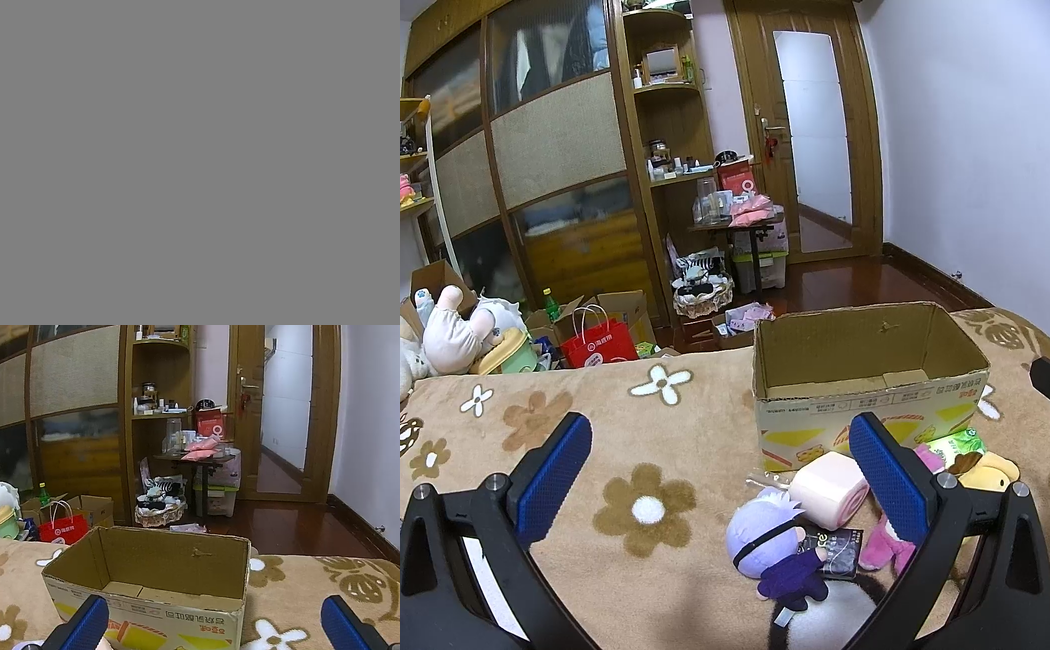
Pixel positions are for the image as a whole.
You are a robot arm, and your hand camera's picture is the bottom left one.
**Depth to pixel (x=117, y=432), please.**
~1.42 meters

**Depth to pixel (x=202, y=637), please.**
~0.22 meters

**Depth to pixel (x=323, y=358), please.**
~1.70 meters

**Depth to pixel (x=75, y=633), please.**
~0.07 meters

